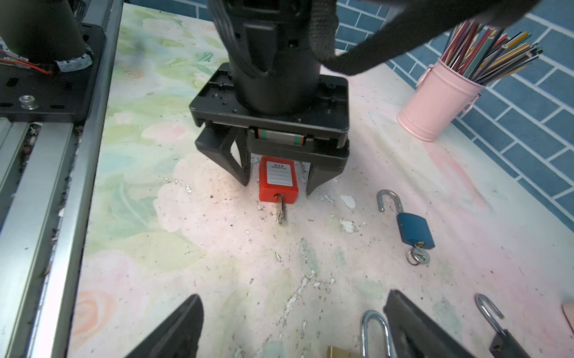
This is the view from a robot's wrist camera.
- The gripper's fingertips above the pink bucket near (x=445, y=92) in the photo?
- No.
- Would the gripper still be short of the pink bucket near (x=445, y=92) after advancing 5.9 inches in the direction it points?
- Yes.
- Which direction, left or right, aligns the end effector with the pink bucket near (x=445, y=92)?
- Right.
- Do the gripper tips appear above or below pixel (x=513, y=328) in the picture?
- Above.
